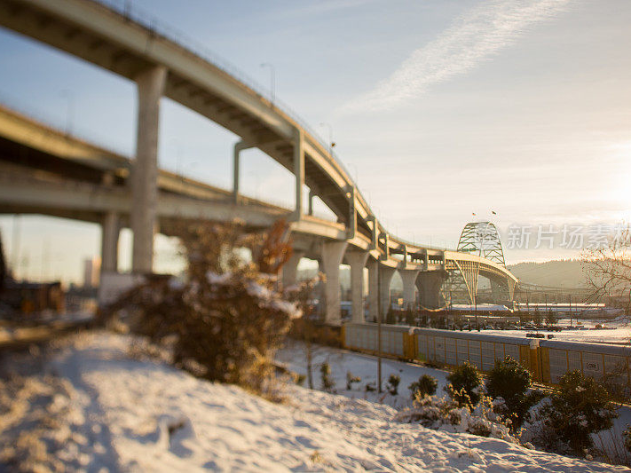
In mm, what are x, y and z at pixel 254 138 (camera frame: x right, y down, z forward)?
(-5261, -8375, 31912)

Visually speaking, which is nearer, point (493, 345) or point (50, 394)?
point (50, 394)

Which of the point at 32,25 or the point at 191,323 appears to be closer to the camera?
the point at 191,323

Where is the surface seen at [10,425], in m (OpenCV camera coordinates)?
(-2.91, 1.80, 3.55)

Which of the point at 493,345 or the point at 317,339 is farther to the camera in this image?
the point at 317,339

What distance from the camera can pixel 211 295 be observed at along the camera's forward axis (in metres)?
8.64

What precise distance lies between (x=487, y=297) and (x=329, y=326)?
20.6 metres

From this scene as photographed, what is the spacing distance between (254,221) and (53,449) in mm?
21452

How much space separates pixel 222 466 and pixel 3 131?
461 inches

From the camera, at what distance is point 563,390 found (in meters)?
11.4

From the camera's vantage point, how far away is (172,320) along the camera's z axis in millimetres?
8433

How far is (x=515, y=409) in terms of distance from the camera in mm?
12298

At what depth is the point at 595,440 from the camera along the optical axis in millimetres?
11413

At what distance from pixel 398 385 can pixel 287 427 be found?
14602 mm

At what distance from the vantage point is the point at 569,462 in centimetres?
868

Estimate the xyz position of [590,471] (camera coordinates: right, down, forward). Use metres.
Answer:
(6.04, 5.16, 8.16)

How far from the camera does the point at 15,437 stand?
3.46 metres

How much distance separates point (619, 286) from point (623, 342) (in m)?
1.53

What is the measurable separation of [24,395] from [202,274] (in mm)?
4904

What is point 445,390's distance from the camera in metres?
14.9

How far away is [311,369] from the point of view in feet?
83.2

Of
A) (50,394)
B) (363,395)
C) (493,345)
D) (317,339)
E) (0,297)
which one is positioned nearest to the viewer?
(50,394)

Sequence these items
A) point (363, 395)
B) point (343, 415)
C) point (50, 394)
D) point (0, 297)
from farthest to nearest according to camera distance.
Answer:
point (363, 395) → point (343, 415) → point (0, 297) → point (50, 394)
